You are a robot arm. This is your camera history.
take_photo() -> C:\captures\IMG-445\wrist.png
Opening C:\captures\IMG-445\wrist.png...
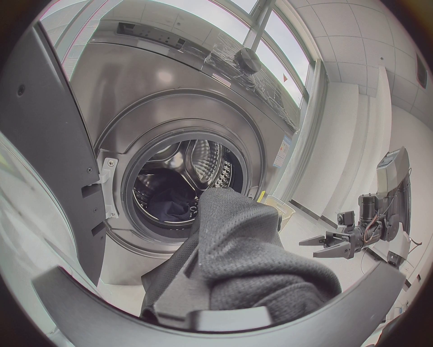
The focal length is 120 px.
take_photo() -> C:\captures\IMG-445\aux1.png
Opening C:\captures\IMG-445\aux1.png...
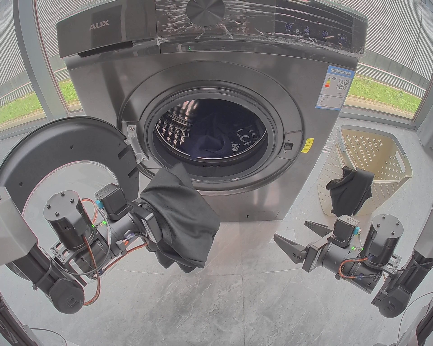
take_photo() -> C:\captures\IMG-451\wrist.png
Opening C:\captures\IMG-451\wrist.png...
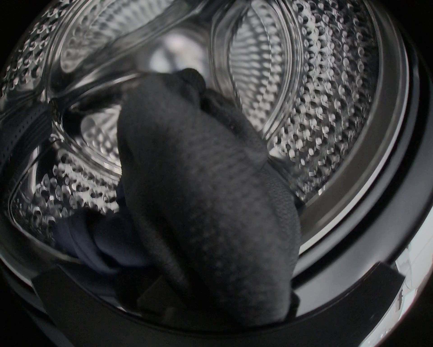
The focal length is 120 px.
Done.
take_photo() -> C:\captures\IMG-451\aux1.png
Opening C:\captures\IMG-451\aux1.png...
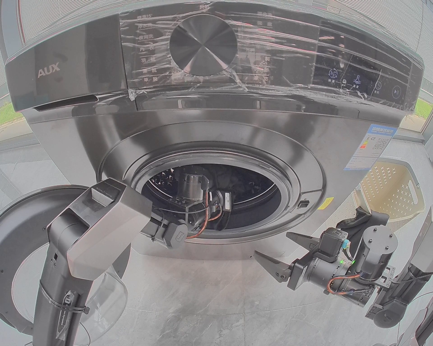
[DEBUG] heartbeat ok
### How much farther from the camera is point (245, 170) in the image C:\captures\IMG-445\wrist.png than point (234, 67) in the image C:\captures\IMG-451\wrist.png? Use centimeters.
17.2 cm.

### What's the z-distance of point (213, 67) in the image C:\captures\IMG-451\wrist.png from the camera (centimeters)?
12.9 cm.

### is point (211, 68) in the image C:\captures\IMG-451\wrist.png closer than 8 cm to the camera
No.

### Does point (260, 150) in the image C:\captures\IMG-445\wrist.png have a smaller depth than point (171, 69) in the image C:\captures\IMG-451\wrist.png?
No.

